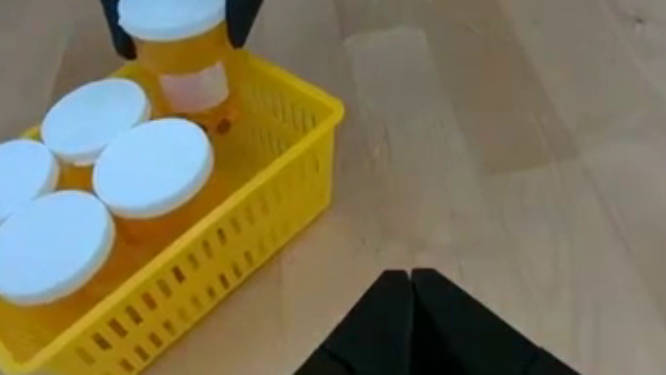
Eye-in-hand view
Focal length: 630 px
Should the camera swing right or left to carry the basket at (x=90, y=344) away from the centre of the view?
Right
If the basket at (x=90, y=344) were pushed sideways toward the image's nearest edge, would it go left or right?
Left
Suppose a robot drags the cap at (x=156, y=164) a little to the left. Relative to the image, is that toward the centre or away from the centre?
Away from the centre
